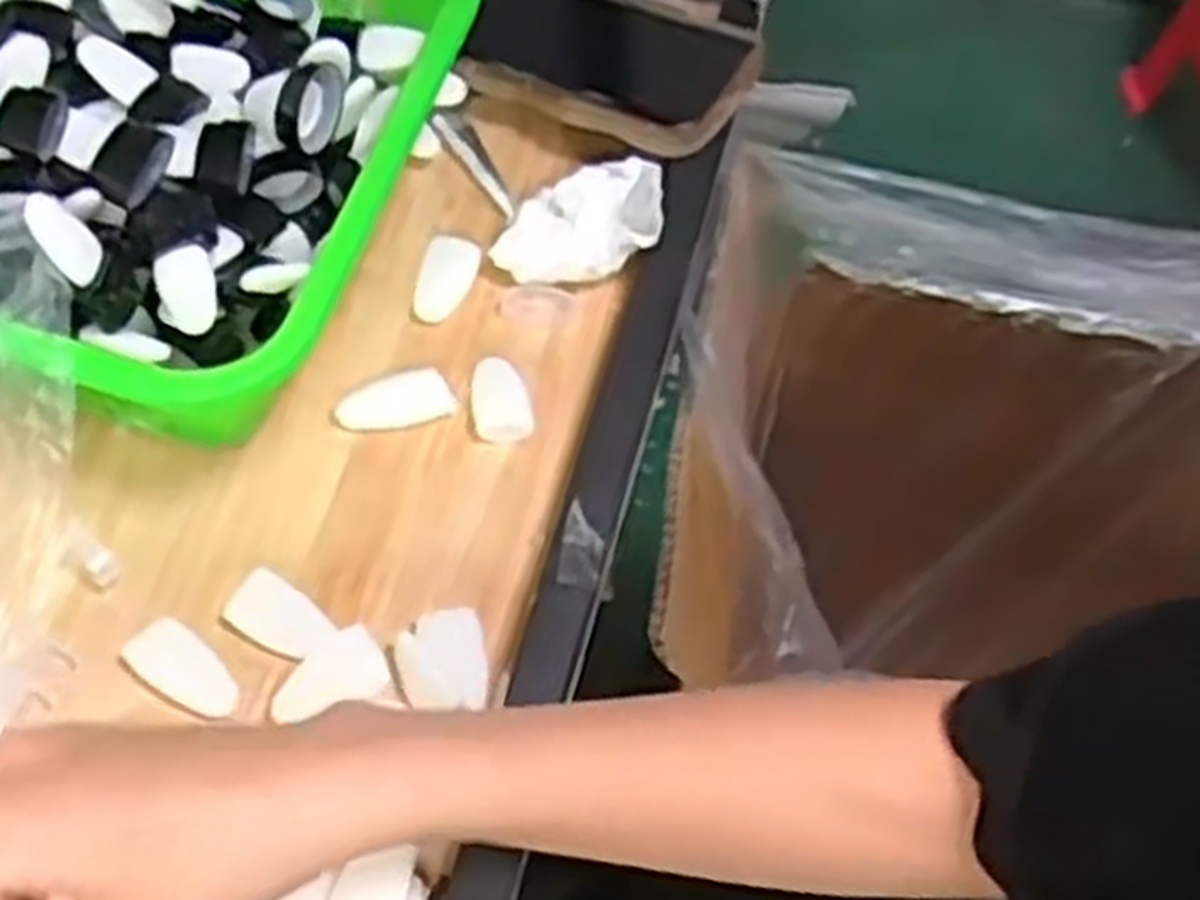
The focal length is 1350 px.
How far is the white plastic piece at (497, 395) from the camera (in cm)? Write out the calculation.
Opposite edges: (501, 357), (501, 445)
True size ~ 3.6 cm
Apparent size = 445 - 357 = 88 px
Depth = focal length * true size / apparent size = 1350 * 3.6 / 88 = 55.2 cm
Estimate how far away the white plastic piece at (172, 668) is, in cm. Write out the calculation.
Opposite edges: (138, 631), (230, 715)
True size ~ 4.5 cm
Apparent size = sqrt((230 - 138)**2 + (715 - 631)**2) = 125 px
Depth = focal length * true size / apparent size = 1350 * 4.5 / 125 = 48.6 cm
